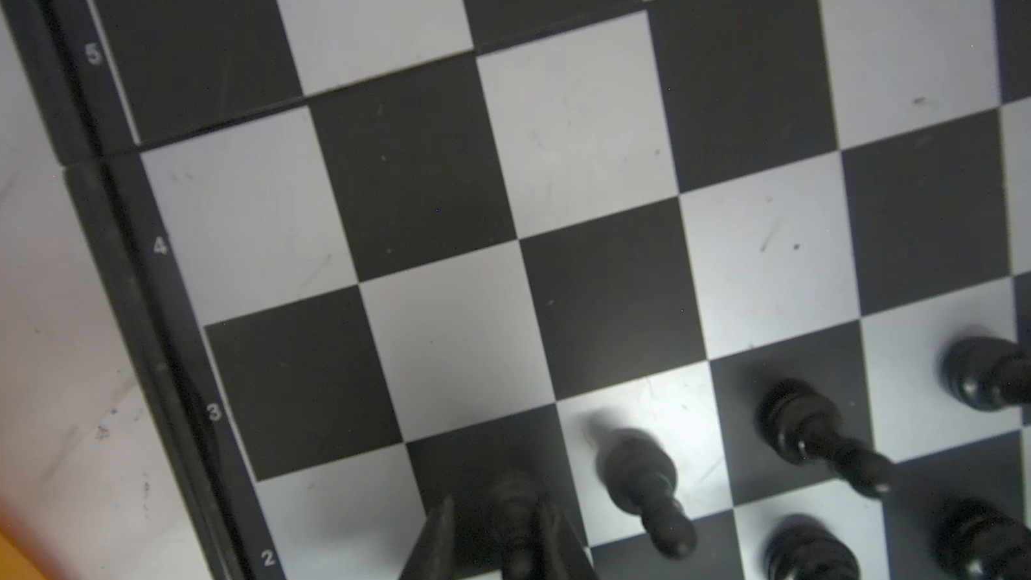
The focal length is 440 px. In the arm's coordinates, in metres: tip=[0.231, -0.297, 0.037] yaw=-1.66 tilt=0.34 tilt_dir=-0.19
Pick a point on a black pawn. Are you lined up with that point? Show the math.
Black pawn: at (799, 417)
Where the gripper would land: (495, 537)
Offset right in the image: about 0.067 m
Offset up in the image: about 0.023 m
Image right, in the arm's axes = (cos(yaw), sin(yaw)) = (cos(-1.66), sin(-1.66)) = (-0.089, -0.996)
Image up, in the arm's axes = (-sin(yaw), cos(yaw)) = (0.996, -0.089)
Move = offset right * image right + offset up * image up = 0.067 * (-0.089, -0.996) + 0.023 * (0.996, -0.089) = (0.017, -0.069) m
Goal = tip + move = (0.231, -0.297) + (0.017, -0.069) = (0.248, -0.366) m
Length of the move = sqrt(0.017^2 + (-0.069)^2) = 0.071 m
Lined up (within 0.02 m)? 0.071 >= 0.02, so no
